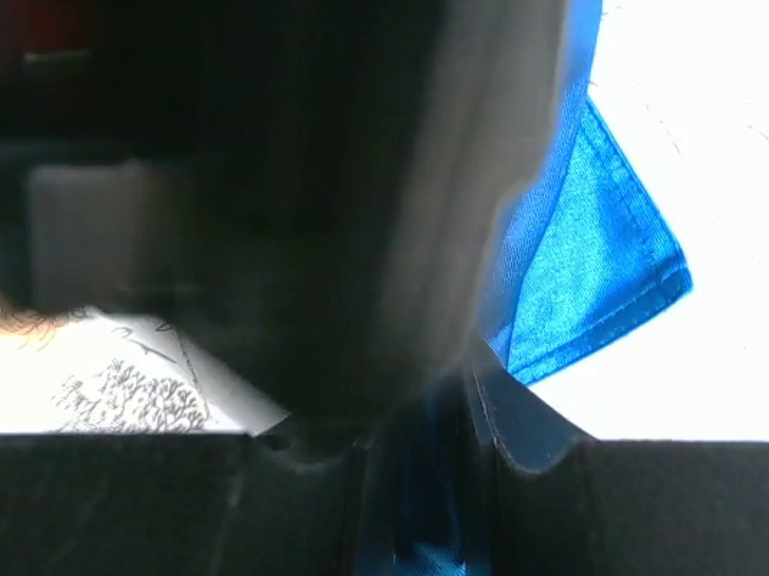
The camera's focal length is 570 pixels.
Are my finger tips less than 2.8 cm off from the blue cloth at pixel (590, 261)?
No
